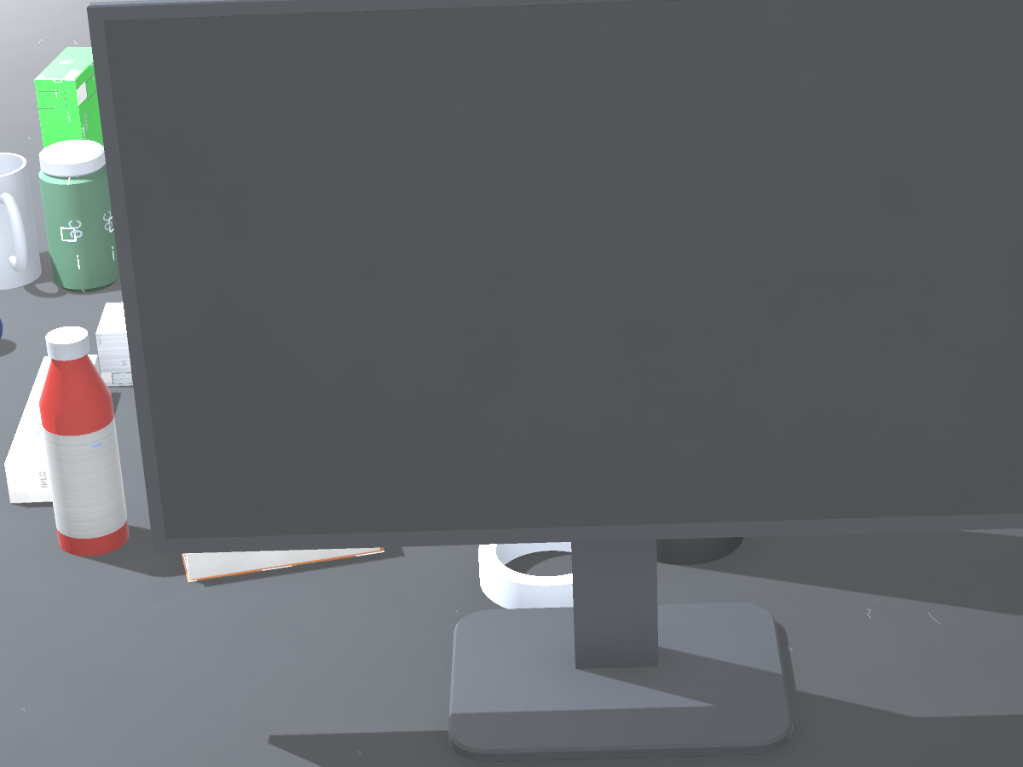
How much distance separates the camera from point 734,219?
1452 mm

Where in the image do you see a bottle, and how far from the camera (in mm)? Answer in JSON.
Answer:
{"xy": [82, 448], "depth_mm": 1747}

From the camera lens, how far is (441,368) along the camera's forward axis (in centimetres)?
149.9

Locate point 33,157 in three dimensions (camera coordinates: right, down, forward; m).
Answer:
(-0.498, -0.236, 2.529)

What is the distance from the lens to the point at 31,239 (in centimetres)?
222.9

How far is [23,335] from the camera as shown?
2.136 m

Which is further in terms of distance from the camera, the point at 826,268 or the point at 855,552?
the point at 855,552

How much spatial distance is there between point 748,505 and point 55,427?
52.1cm

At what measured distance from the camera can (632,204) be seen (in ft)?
4.753

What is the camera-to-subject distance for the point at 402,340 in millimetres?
1490

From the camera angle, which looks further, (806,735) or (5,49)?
(5,49)

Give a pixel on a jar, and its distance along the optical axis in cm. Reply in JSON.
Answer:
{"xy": [78, 216], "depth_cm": 217.4}

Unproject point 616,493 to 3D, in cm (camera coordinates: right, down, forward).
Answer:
(6.7, 6.9, 153.7)

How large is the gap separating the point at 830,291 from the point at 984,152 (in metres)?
0.124

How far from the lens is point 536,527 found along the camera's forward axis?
155.0cm

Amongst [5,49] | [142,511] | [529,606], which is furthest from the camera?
[5,49]

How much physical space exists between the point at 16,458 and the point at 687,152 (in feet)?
2.189

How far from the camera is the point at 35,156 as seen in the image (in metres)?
2.531

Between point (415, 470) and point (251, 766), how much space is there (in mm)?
216
